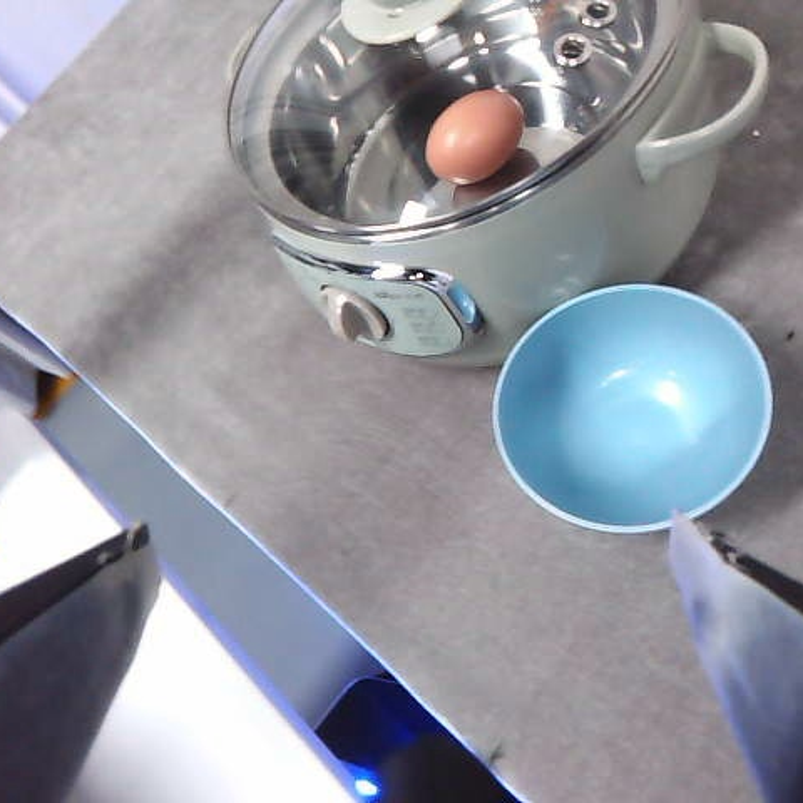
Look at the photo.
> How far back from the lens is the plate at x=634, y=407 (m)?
The camera sees the plate at x=634, y=407 at a depth of 0.388 m.
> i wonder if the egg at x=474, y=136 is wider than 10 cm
nope
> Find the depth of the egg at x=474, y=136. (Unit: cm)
From the lens, the egg at x=474, y=136 is about 40.4 cm away.
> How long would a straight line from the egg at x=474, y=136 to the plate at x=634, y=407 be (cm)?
In the real scene, the egg at x=474, y=136 and the plate at x=634, y=407 are separated by 16.7 cm, point to point.
